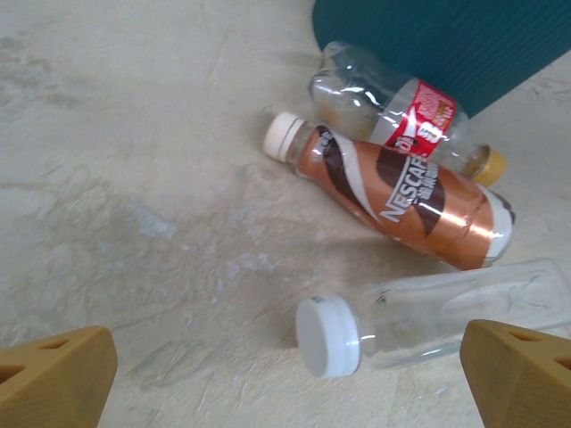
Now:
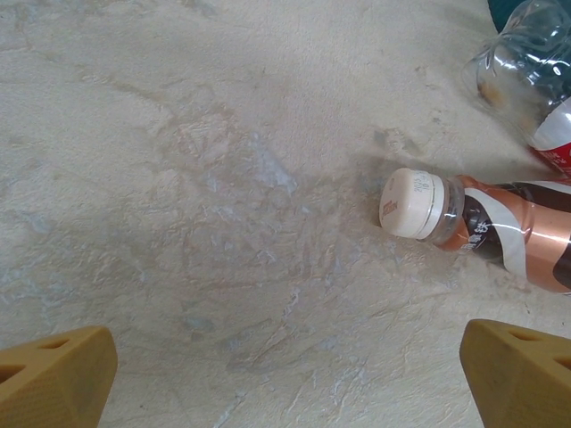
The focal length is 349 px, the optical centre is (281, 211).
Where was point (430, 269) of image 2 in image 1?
[299, 268]
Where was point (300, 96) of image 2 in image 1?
[166, 156]
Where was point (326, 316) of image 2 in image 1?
[218, 327]
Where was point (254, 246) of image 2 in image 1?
[147, 287]
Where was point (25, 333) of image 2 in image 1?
out of view
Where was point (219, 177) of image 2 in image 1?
[107, 239]
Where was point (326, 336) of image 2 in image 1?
[220, 343]
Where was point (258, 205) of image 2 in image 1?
[144, 254]
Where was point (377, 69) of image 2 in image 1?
[230, 117]
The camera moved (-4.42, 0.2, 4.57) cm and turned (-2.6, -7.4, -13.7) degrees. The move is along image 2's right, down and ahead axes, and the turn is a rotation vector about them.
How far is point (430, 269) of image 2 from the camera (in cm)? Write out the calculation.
In image 1: (299, 268)
Lens distortion: small
Corrected for the turn = (299, 268) rotated by (2.6, 7.4, 13.7) degrees = (332, 261)
Parallax in x = 332 - 430 = -98 px
Pixels from centre = 332 - 281 = 51 px
Depth = (focal length * move right - pixels from centre * move ahead) / parallax = (349 * (-4.42) - 51 * 4.57) / (-98) = (-1542.58 - 233.07) / (-98) = -1775.65 / (-98) = 18.1 cm
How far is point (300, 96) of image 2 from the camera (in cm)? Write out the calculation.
In image 1: (166, 156)
Lens distortion: small
Corrected for the turn = (166, 156) rotated by (2.6, 7.4, 13.7) degrees = (231, 122)
Parallax in x = 231 - 300 = -69 px
Pixels from centre = 231 - 281 = -50 px
Depth = (focal length * move right - pixels from centre * move ahead) / parallax = (349 * (-4.42) - (-50) * 4.57) / (-69) = (-1542.58 - (-228.5)) / (-69) = -1314.08 / (-69) = 19.0 cm
